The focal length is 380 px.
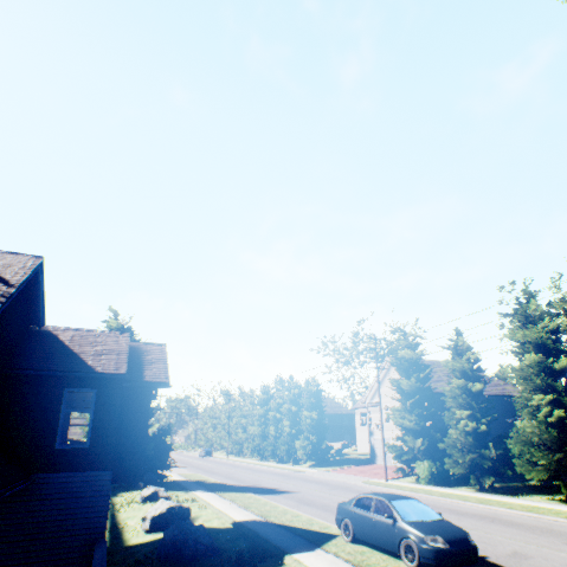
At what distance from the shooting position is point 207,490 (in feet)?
81.7

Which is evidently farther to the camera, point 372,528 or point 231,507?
point 231,507

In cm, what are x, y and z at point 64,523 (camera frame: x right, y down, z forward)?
(-731, 808, 1201)

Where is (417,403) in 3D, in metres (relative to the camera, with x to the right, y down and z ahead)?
(10.92, 9.94, 29.82)

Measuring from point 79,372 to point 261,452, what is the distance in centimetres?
5115

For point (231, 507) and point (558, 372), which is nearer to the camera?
point (231, 507)

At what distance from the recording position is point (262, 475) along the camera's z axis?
35.2 metres

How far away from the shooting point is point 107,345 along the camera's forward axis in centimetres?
1602

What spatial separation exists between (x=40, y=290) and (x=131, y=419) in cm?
629

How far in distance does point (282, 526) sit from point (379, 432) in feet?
94.7

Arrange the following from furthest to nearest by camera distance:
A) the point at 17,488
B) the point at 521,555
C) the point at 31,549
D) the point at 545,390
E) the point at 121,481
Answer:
the point at 545,390 > the point at 121,481 > the point at 31,549 > the point at 521,555 > the point at 17,488

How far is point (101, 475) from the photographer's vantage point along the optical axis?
42.4 feet

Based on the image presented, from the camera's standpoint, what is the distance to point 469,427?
927 inches

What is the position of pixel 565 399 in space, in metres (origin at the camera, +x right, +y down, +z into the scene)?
(14.70, 6.16, 18.92)

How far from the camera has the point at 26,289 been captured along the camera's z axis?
1484cm

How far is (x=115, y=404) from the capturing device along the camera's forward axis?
14.0 meters

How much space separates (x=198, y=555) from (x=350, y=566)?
5202 millimetres

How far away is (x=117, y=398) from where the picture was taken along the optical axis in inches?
554

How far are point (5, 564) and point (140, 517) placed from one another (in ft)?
28.1

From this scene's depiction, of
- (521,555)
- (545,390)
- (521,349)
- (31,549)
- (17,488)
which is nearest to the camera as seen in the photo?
(17,488)

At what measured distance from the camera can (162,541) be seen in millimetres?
12323

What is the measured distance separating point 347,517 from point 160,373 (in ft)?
29.7

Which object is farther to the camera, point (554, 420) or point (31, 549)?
point (554, 420)
